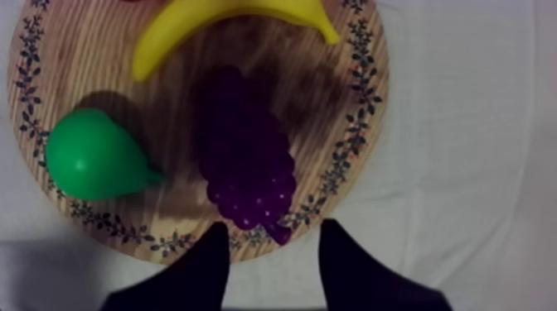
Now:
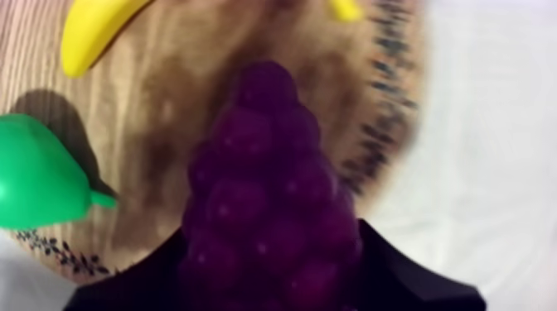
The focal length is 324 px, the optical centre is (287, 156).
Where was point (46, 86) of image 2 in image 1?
[109, 88]
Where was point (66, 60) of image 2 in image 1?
[138, 69]
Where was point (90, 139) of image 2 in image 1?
[147, 129]
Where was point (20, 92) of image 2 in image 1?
[85, 92]
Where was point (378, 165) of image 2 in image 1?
[359, 144]
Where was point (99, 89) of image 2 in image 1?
[156, 92]
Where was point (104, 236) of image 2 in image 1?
[153, 208]
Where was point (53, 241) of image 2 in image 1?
[106, 216]
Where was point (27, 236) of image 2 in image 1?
[82, 214]
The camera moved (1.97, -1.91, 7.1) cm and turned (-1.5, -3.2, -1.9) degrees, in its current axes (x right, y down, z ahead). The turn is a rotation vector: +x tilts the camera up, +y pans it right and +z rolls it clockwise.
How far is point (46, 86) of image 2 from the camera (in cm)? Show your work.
In image 1: (109, 88)
Lens distortion: too large to triangulate
Depth ≈ 14.2 cm
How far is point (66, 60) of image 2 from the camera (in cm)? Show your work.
In image 1: (138, 69)
Lens distortion: too large to triangulate
Depth ≈ 12.1 cm
